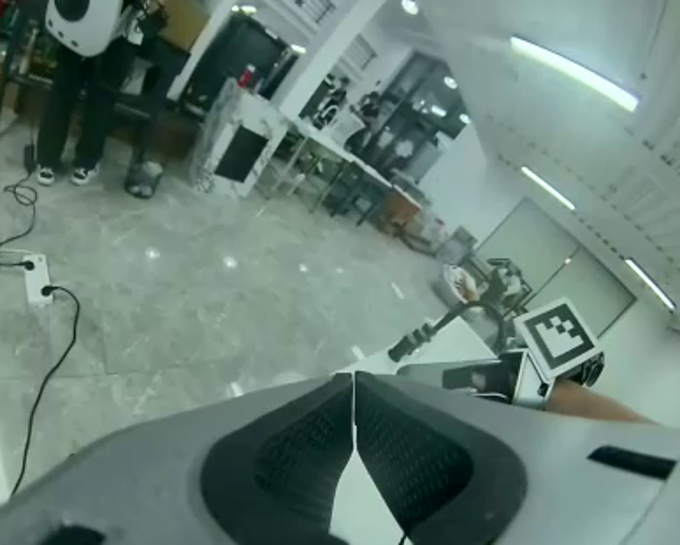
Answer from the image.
Estimate the real-world distance between pixel x=403, y=16 and pixel x=267, y=123. Reply in plain English.
Close to 7.53 metres.

What is the distance between pixel x=297, y=88 and pixel x=218, y=108, measured point to point? Reply in plain English.
Straight line: 0.76 metres.

Please identify which of pixel x=267, y=123 and pixel x=183, y=336 is nearest the camera. Reply in plain English.
Pixel x=183, y=336 is closer to the camera.

Check whether pixel x=403, y=16 lies at a greater depth than pixel x=585, y=155.
Yes.

Pixel x=464, y=95 — depth? Reply in plain English.
About 3.59 metres.

Tell me how far into the scene pixel x=297, y=88 sits, measured from the camera. Reply in plain English.
Roughly 2.03 metres.

